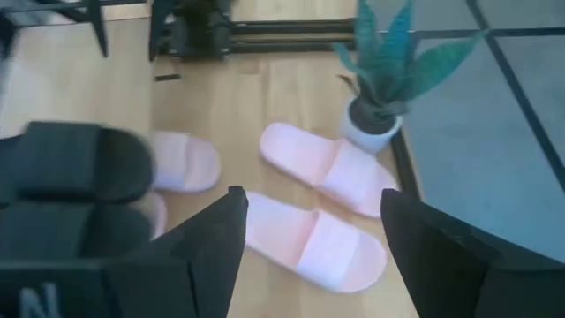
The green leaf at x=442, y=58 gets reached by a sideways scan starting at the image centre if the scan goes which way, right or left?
right
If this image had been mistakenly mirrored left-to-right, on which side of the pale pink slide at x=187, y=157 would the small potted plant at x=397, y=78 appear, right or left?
left
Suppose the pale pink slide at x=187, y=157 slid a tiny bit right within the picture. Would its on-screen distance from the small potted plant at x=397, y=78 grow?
no
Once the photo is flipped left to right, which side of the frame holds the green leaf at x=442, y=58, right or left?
left
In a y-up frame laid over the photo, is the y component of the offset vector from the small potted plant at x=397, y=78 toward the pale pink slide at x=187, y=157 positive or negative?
negative
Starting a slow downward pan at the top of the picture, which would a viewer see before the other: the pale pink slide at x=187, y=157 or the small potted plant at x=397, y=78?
the small potted plant
